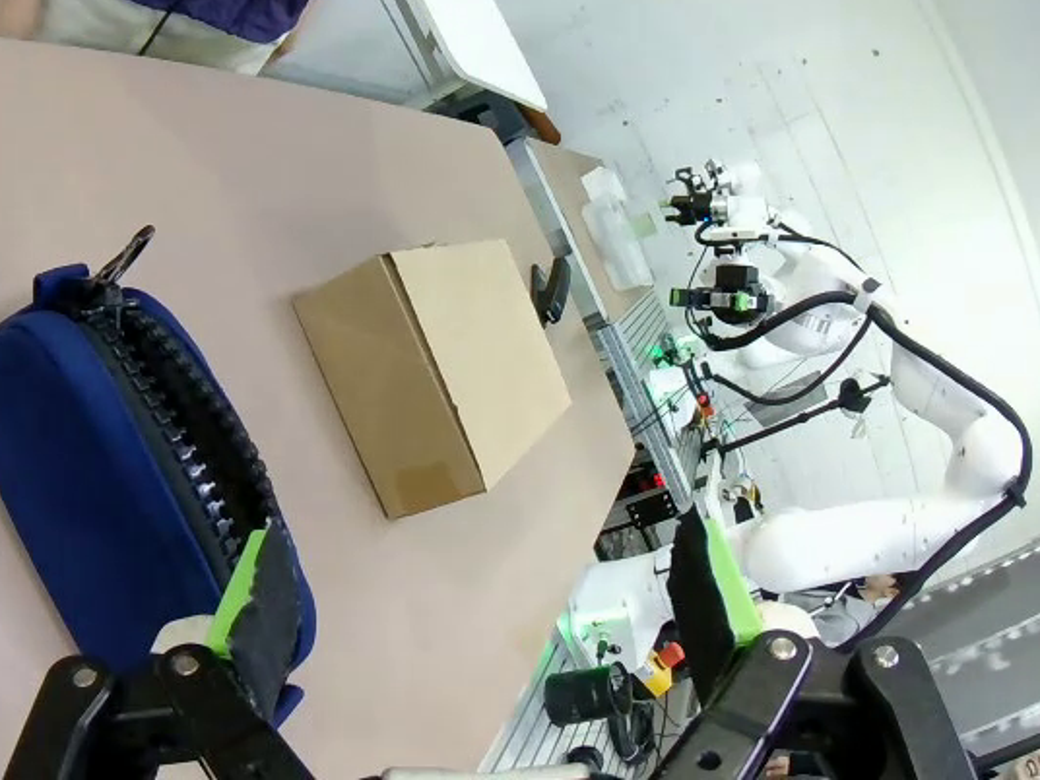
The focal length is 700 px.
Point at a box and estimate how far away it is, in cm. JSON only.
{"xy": [425, 338], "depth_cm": 48.1}
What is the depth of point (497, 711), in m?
0.534
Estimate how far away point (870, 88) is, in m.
2.826
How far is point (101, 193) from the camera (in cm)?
40.1
